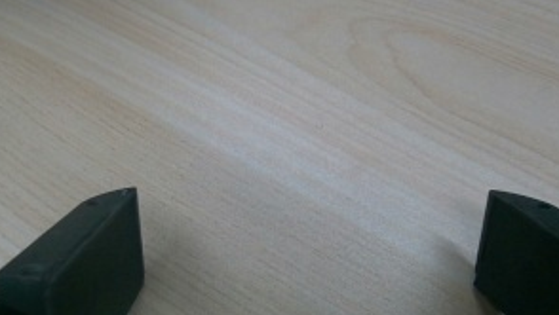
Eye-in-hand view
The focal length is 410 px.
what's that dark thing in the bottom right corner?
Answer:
a gripper finger
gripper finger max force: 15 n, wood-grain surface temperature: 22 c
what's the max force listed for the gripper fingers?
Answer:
the max force listed is 15 n.
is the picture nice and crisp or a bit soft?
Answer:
it's a bit soft and grainy, without much fine detail.
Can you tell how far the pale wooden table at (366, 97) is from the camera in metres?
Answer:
0.127 m
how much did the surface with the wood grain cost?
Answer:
i can't tell its price from a photo.
